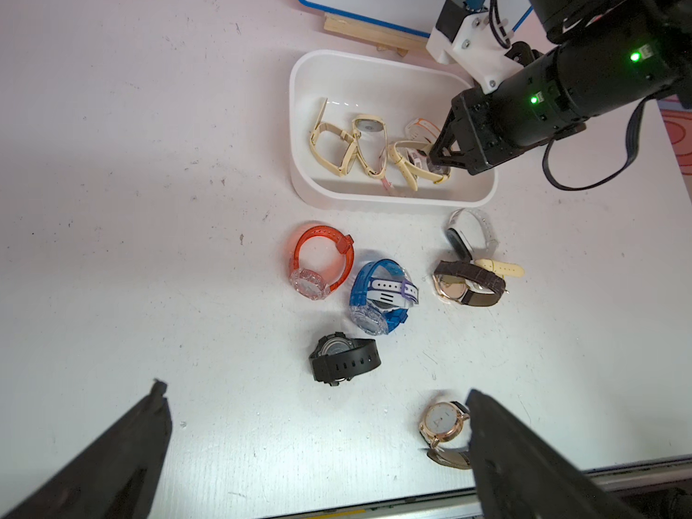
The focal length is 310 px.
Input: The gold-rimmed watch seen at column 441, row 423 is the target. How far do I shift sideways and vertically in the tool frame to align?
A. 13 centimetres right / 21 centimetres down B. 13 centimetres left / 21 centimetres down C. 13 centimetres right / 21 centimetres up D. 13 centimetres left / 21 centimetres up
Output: A
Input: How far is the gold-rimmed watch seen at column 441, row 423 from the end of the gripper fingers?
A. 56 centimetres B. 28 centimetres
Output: B
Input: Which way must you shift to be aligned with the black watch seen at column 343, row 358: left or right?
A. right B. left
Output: A
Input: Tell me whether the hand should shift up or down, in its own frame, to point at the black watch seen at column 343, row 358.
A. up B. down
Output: B
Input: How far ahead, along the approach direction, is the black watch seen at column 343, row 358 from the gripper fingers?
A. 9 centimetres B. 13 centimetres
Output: B
